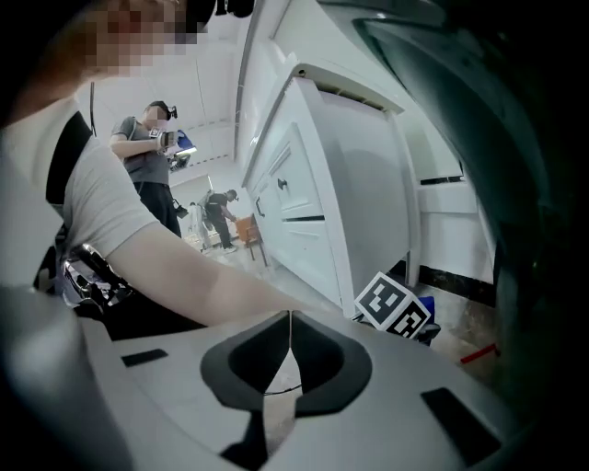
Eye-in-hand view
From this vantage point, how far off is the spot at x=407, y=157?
Around 37.8 cm
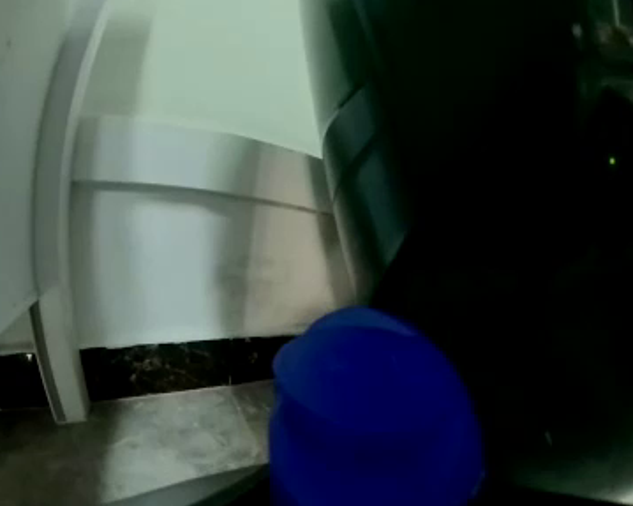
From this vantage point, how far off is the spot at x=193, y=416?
Around 32.5 cm
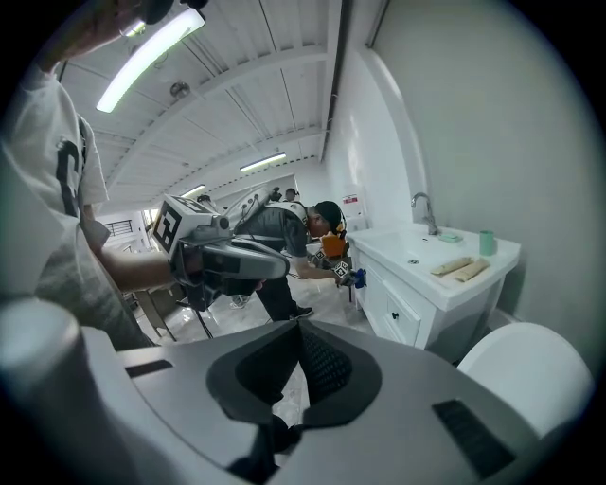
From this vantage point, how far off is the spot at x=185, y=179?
Around 313.8 cm
